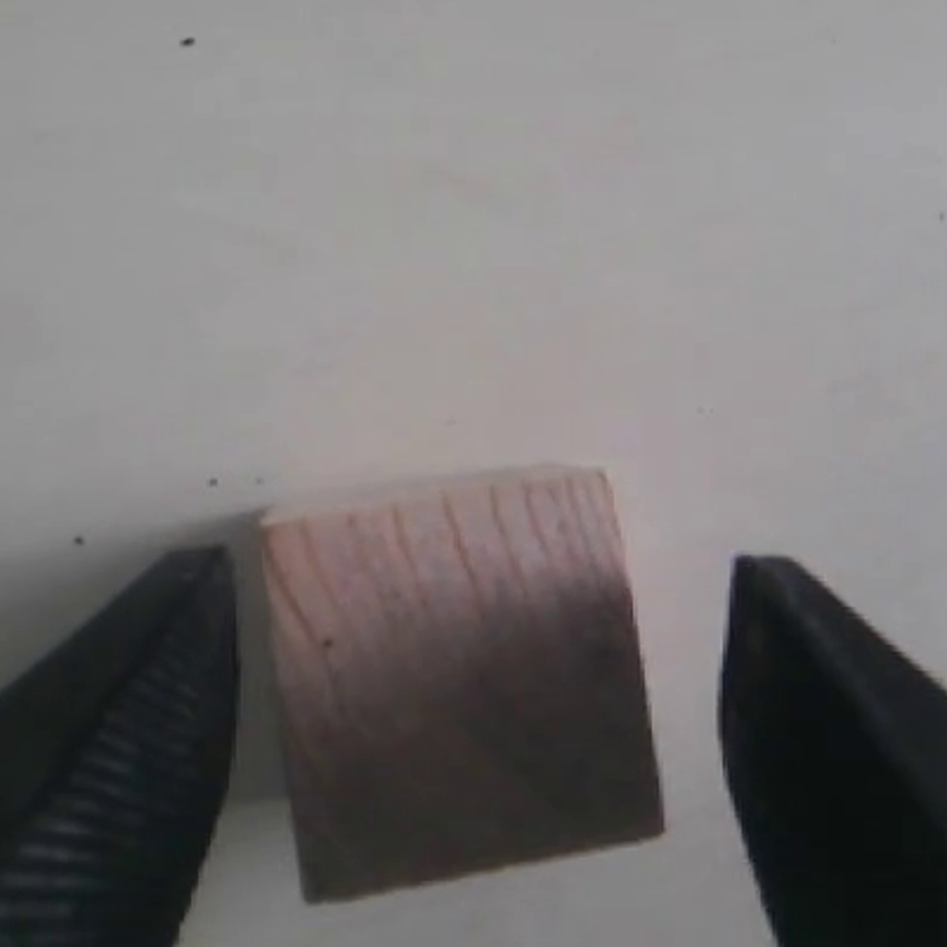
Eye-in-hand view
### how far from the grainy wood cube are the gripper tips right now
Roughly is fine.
13 millimeters

